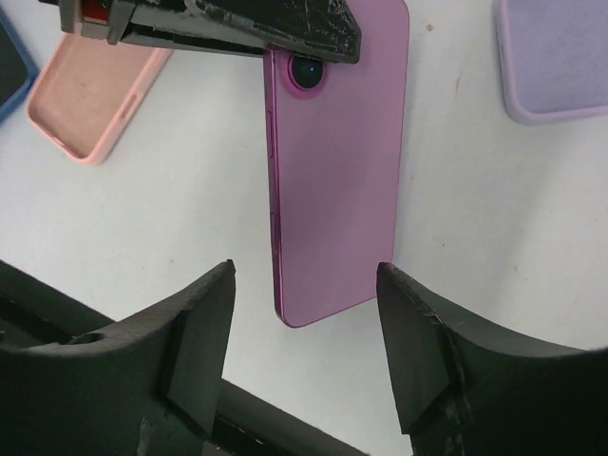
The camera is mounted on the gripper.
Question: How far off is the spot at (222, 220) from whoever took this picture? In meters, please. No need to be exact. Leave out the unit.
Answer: 0.24

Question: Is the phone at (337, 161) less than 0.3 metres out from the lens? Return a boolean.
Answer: True

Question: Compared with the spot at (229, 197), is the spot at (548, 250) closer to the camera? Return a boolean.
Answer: True

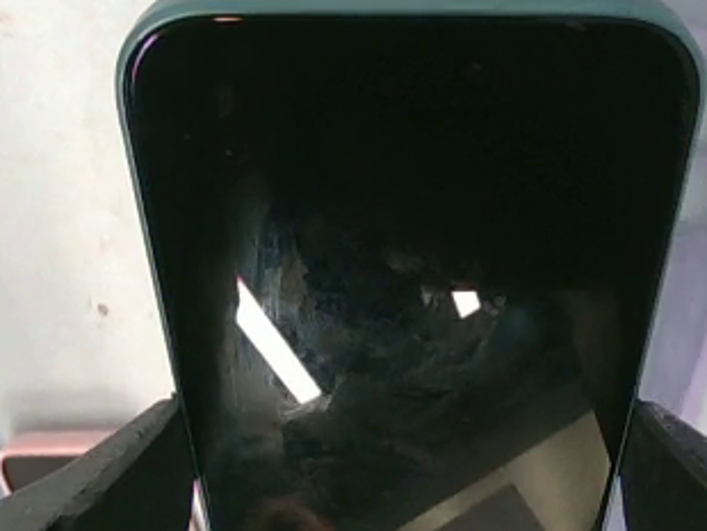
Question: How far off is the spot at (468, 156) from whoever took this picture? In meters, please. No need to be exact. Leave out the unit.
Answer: 0.11

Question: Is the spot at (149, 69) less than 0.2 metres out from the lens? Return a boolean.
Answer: True

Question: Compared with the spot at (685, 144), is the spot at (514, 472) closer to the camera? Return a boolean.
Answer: False

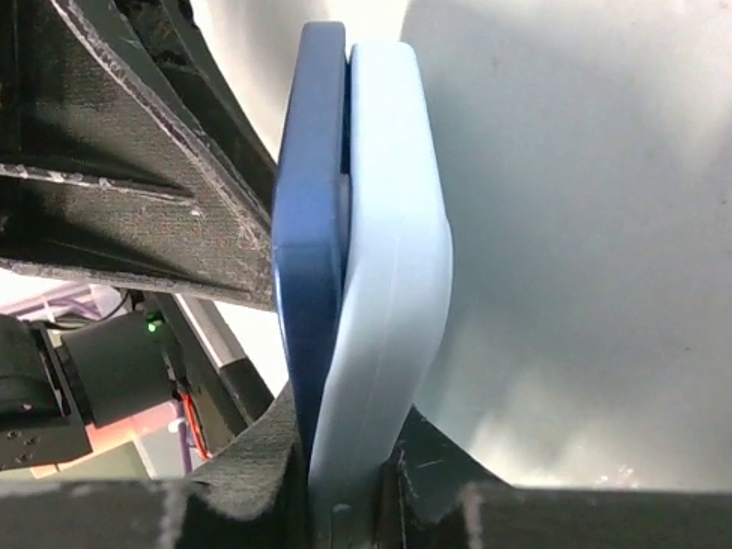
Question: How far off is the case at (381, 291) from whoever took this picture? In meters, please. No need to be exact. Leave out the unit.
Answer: 0.07

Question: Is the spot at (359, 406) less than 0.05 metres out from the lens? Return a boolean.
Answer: False

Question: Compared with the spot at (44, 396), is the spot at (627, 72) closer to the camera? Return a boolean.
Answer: True

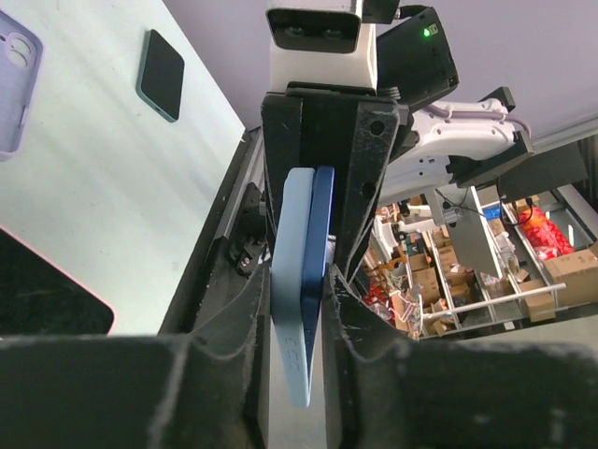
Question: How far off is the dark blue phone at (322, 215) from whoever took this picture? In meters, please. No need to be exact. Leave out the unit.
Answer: 0.15

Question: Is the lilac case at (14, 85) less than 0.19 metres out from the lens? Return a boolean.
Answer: False

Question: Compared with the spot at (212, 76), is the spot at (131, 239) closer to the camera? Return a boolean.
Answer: True

